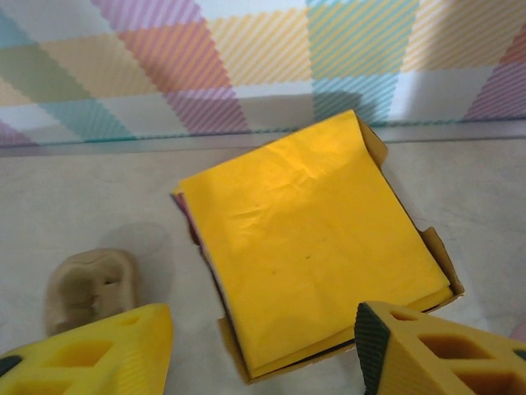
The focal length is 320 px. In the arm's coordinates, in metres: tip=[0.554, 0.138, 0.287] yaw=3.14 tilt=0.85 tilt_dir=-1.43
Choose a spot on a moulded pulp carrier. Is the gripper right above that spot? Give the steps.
Moulded pulp carrier: at (87, 288)
Going straight down, the gripper lands at: (303, 325)
Gap right in the image ~ -0.248 m
Gap up in the image ~ 0.042 m
Image right, in the arm's axes = (cos(yaw), sin(yaw)) = (cos(3.14), sin(3.14)) = (-1.000, 0.002)
Image up, in the arm's axes = (-sin(yaw), cos(yaw)) = (-0.002, -1.000)
Move = gap right * image right + gap up * image up = -0.248 * (-1.000, 0.002) + 0.042 * (-0.002, -1.000) = (0.248, -0.042) m
Target = tip + move = (0.554, 0.138) + (0.248, -0.042) = (0.802, 0.096) m
Length of the move = sqrt(0.248**2 + (-0.042)**2) = 0.252 m
Lined up (within 0.02 m)? 0.252 >= 0.02, so no
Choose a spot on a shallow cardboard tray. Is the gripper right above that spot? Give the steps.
Shallow cardboard tray: at (445, 257)
Going straight down, the gripper lands at: (303, 325)
Gap right in the image ~ 0.130 m
Gap up in the image ~ 0.054 m
Image right, in the arm's axes = (cos(yaw), sin(yaw)) = (cos(3.14), sin(3.14)) = (-1.000, 0.002)
Image up, in the arm's axes = (-sin(yaw), cos(yaw)) = (-0.002, -1.000)
Move = gap right * image right + gap up * image up = 0.130 * (-1.000, 0.002) + 0.054 * (-0.002, -1.000) = (-0.130, -0.054) m
Target = tip + move = (0.554, 0.138) + (-0.130, -0.054) = (0.424, 0.084) m
Length of the move = sqrt((-0.130)**2 + (-0.054)**2) = 0.141 m
Lined up (within 0.02 m)? 0.141 >= 0.02, so no
